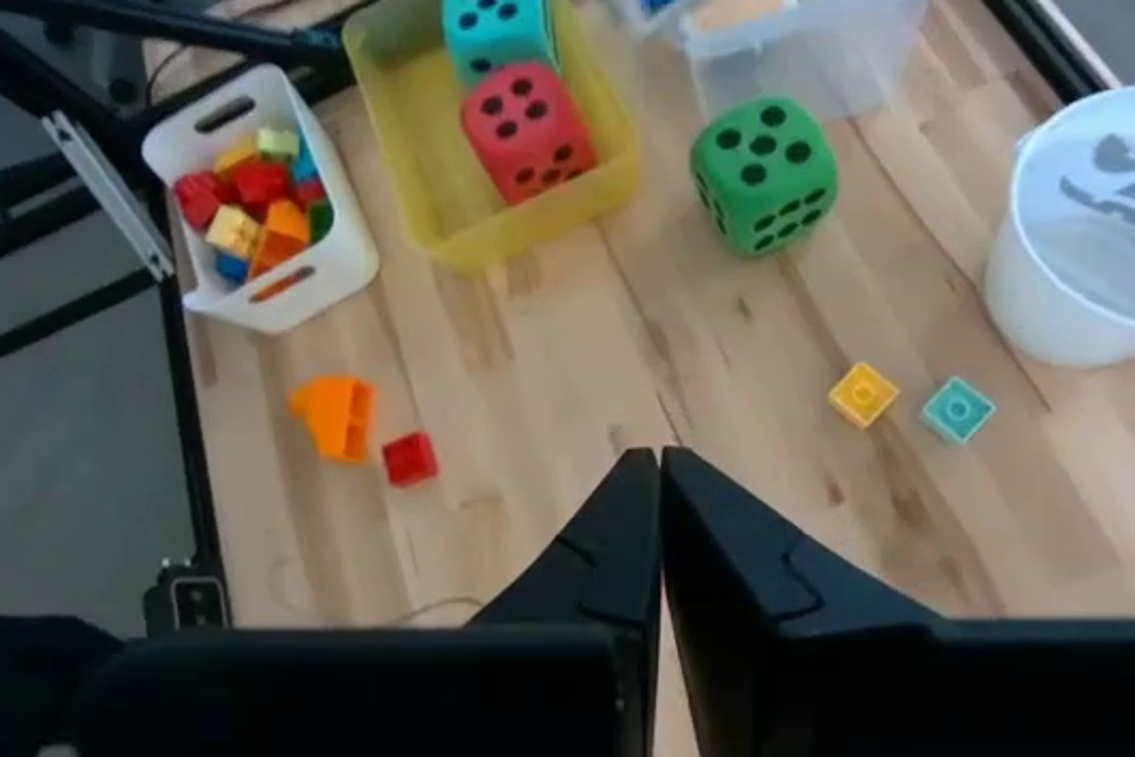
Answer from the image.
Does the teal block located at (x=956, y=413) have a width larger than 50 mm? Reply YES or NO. NO.
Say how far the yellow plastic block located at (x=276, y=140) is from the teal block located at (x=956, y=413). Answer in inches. 22.6 in or so.
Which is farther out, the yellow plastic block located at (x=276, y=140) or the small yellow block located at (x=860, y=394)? The yellow plastic block is farther.
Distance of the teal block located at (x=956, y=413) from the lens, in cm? The depth is 44.5 cm.
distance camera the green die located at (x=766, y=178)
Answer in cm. About 45.4 cm.
